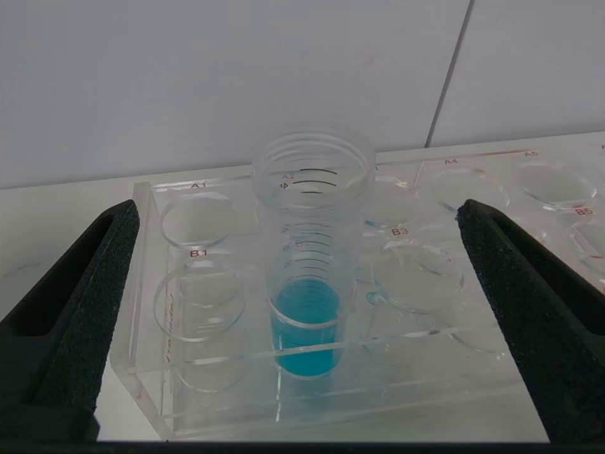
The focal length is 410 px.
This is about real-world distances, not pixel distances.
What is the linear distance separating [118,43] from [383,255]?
0.596ft

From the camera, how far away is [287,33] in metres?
0.228

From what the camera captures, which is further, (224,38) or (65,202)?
(65,202)

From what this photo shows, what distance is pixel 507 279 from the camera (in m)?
0.099

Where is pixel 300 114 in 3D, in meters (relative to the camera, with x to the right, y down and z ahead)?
(-0.002, -0.075, 0.271)

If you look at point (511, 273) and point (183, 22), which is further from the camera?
point (183, 22)

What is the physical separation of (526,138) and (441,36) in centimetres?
13.1

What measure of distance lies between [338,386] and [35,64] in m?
0.230

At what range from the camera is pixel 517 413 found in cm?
18.5

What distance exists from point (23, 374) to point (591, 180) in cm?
34.8

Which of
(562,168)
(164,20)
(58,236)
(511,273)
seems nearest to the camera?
(511,273)

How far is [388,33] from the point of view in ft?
0.795

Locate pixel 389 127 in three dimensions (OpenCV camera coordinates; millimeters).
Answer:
(61, -71, 296)

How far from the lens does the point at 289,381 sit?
182 mm

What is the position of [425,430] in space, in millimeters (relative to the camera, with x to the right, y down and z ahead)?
(52, 87, 178)

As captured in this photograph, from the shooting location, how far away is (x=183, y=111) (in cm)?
25.1

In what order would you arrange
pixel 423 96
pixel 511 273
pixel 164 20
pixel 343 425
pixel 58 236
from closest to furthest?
pixel 511 273
pixel 343 425
pixel 164 20
pixel 58 236
pixel 423 96

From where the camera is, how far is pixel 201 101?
0.815 ft

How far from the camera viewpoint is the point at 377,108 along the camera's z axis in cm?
28.1

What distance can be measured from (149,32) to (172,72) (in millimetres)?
25

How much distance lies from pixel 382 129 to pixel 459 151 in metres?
0.066

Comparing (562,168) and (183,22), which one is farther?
(562,168)

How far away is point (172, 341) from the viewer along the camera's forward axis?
0.573 feet
